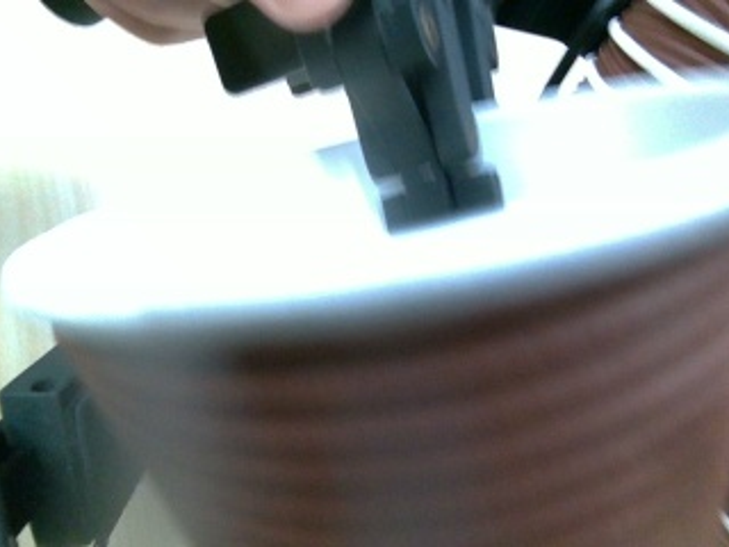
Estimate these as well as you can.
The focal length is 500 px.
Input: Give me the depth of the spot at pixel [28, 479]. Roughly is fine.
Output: 0.07 meters
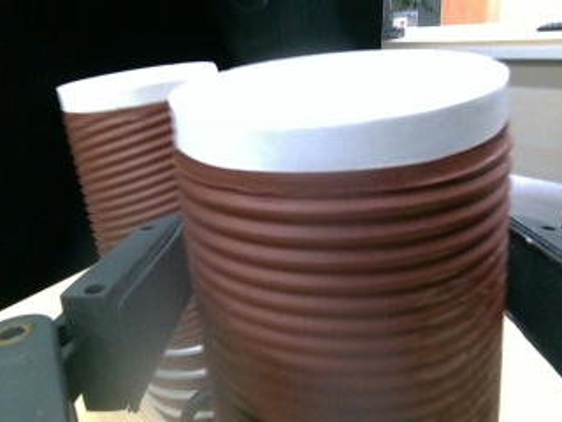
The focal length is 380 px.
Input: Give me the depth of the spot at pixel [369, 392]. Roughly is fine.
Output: 0.07 meters
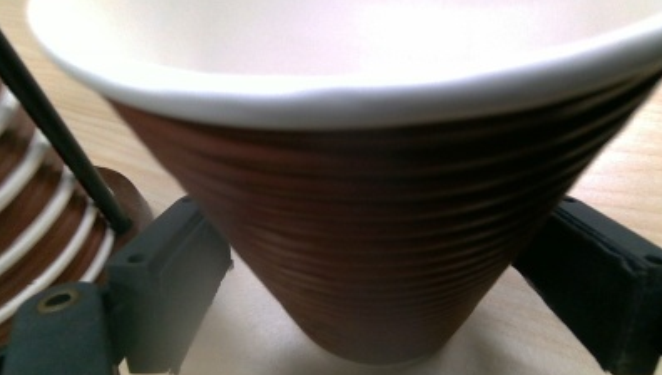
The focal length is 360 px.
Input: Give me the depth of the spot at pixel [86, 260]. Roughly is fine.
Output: 0.13 meters
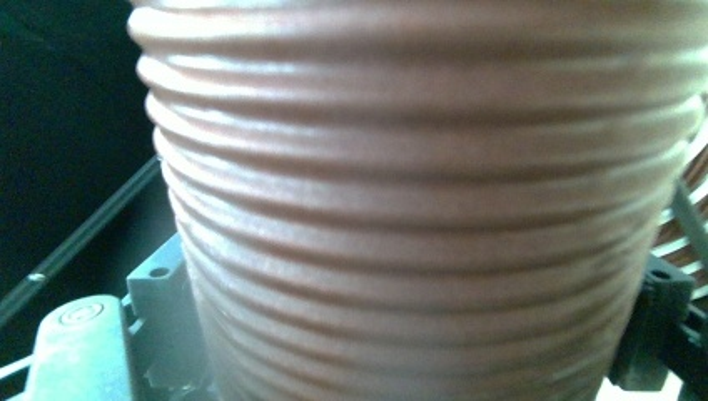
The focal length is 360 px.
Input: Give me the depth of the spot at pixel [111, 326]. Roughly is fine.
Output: 0.06 meters
